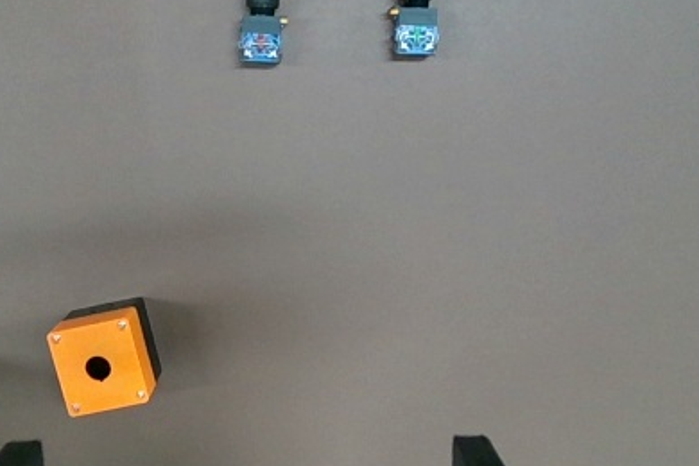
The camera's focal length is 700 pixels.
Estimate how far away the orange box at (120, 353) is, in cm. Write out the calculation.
Actual span ≈ 8.6 cm
Edge pixels: (56, 370), (155, 345)
Span in pixels = sqrt((155 - 56)^2 + (370 - 345)^2) = 102 px
Distance = focal length * actual span / span in pixels = 700 * 8.6 / 102 = 59.0 cm
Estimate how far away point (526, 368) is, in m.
0.653
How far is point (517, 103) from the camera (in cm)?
61.3
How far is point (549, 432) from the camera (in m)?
0.664
